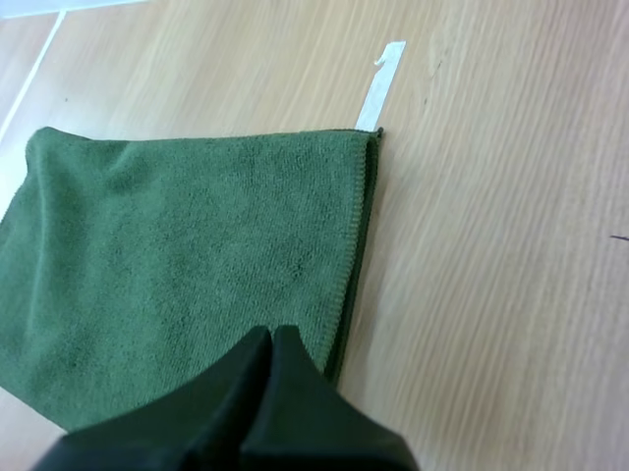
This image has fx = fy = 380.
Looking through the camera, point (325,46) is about 24.5 cm away.
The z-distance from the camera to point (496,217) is 16.8 cm.
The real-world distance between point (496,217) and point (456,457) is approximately 10.1 cm.
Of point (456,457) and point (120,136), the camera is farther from point (120,136).
